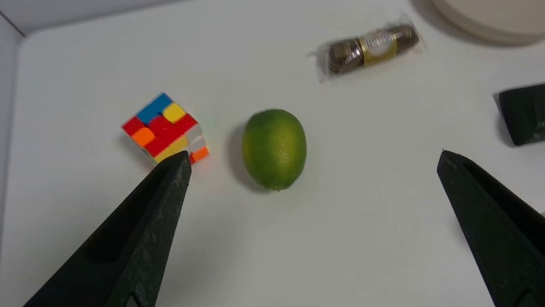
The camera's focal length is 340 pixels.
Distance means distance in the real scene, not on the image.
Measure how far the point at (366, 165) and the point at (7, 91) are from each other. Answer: The distance is about 46 cm.
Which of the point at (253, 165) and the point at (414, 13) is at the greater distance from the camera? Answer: The point at (414, 13) is the farther one.
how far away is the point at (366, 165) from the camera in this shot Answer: The camera is 37 cm from the point at (366, 165).
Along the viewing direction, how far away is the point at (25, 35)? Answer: Around 50 cm.
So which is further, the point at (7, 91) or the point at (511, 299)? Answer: That's the point at (7, 91).
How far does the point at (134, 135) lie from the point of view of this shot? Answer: Maybe 34 cm.
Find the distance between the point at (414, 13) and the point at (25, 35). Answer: 55 cm or so.
